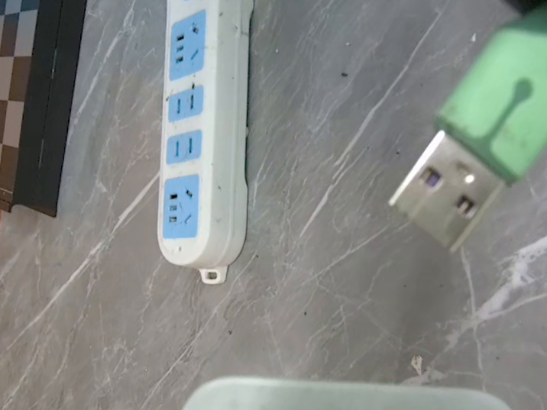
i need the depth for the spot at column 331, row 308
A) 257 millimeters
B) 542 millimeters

A)

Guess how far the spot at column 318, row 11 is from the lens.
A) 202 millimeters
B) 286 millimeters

B)

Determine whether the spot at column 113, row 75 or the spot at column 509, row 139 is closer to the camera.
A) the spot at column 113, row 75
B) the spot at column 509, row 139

B)

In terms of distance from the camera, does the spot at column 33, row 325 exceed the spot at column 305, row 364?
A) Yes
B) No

A)

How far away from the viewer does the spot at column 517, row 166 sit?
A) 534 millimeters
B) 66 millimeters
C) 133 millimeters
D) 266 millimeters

B)

